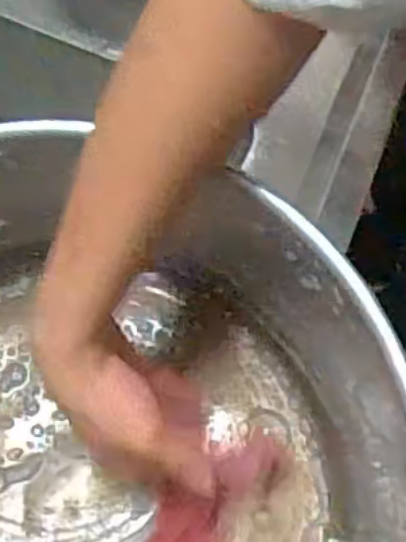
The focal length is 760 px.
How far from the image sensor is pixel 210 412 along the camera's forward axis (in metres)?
0.546

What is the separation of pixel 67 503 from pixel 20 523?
0.034 metres

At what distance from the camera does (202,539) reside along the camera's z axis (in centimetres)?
51.9

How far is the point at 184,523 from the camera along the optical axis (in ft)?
1.714

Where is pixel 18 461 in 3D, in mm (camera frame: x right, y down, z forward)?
(-129, 132, 539)

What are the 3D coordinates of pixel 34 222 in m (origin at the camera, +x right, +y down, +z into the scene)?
(-0.117, -0.033, 0.521)

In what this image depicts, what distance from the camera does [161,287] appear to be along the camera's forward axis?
571mm

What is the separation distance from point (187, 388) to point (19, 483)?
0.132 metres

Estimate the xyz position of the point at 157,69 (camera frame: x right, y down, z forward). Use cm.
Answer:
(-1.9, -8.8, 32.7)

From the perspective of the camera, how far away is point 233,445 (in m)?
0.538

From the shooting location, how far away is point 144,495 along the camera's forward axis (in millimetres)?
529

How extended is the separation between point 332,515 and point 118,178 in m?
0.284

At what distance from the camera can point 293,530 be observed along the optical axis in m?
0.520

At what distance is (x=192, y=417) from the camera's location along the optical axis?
542mm

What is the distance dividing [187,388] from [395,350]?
199 mm

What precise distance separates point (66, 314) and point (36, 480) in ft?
0.624

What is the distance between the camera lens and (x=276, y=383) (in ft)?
1.829

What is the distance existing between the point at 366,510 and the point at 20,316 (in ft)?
0.890
